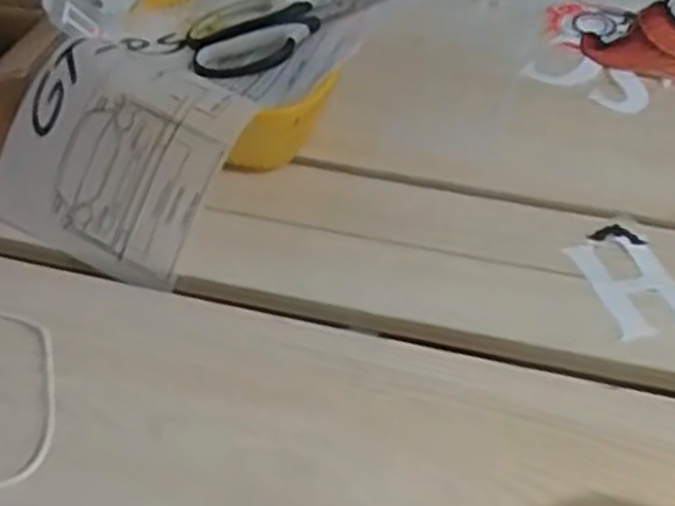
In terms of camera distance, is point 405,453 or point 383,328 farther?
point 383,328

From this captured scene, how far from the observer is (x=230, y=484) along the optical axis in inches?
17.69

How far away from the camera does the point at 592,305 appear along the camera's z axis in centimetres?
54.8

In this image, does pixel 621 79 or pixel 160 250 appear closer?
pixel 160 250

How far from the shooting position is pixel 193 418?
481 mm

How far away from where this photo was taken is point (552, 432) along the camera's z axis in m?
0.474

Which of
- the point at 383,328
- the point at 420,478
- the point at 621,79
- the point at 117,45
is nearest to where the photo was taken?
the point at 420,478

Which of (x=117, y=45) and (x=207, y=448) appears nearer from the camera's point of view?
(x=207, y=448)

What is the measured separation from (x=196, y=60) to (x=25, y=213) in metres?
0.165

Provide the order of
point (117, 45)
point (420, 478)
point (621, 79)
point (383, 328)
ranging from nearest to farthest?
point (420, 478) < point (383, 328) < point (117, 45) < point (621, 79)

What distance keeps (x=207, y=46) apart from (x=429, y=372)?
0.997ft

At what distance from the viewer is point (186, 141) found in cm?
55.8

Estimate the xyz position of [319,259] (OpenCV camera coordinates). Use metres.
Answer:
(-0.011, 0.004, 0.554)

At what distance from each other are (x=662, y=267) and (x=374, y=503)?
0.825ft

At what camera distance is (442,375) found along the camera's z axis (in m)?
0.502

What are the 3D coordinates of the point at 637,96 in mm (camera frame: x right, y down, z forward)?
(235, -122, 707)

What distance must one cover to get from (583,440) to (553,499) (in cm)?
4.3

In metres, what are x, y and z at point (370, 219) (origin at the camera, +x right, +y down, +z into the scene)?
(0.021, -0.022, 0.583)

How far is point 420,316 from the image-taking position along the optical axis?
21.47 inches

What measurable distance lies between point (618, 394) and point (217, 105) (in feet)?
0.965

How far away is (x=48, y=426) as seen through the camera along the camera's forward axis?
47.6 cm

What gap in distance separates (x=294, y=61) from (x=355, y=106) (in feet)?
0.221

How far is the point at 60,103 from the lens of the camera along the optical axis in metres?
0.582
